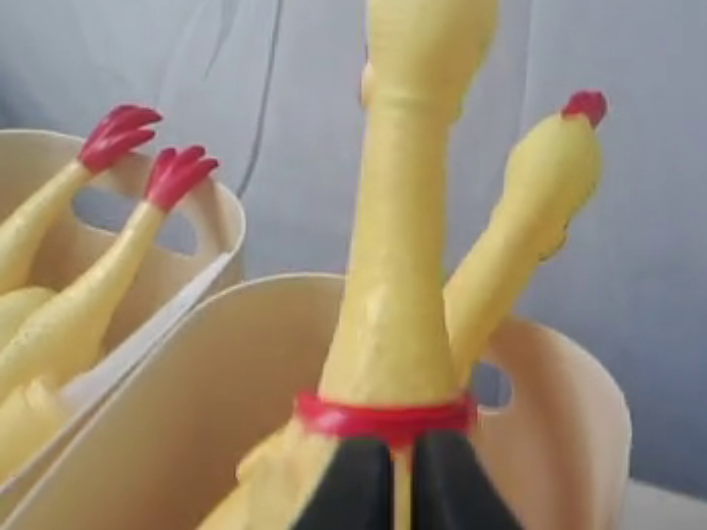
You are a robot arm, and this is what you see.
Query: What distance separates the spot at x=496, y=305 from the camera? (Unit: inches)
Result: 15.1 inches
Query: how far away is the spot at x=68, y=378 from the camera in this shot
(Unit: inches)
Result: 17.9 inches
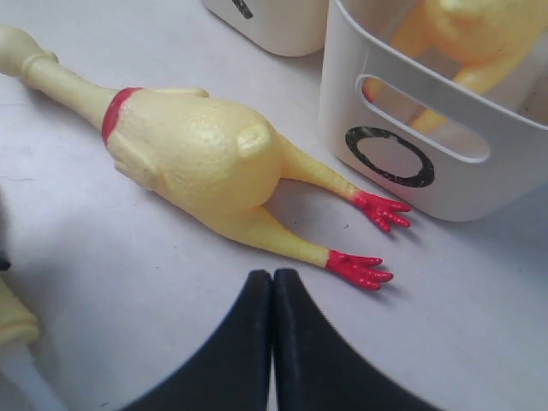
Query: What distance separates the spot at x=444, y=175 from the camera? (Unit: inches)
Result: 10.2 inches
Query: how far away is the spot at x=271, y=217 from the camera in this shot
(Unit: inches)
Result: 12.0 inches
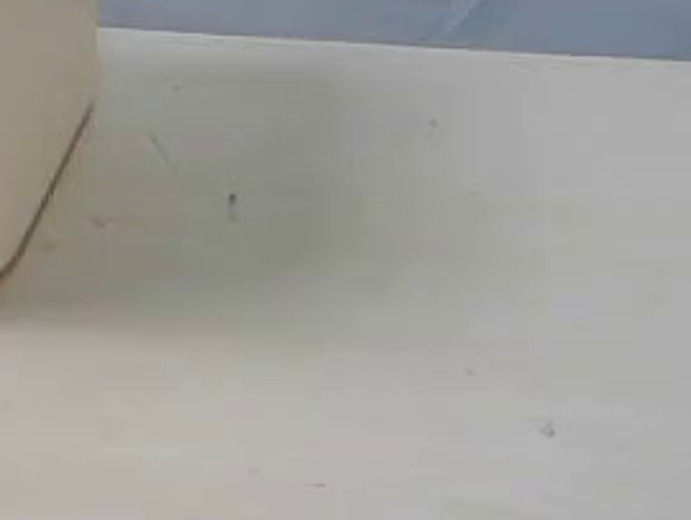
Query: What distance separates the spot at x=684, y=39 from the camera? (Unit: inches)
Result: 30.4 inches
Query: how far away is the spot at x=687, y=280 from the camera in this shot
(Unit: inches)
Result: 19.4 inches
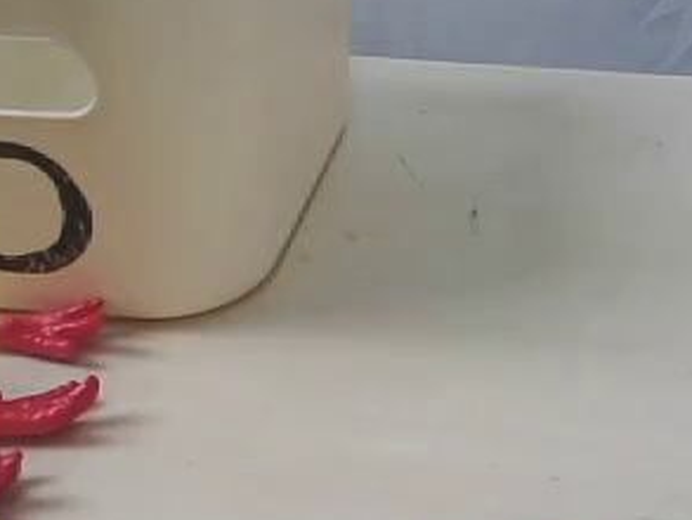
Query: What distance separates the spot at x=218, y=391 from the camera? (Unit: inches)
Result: 16.9 inches
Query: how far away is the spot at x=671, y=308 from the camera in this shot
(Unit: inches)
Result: 18.0 inches
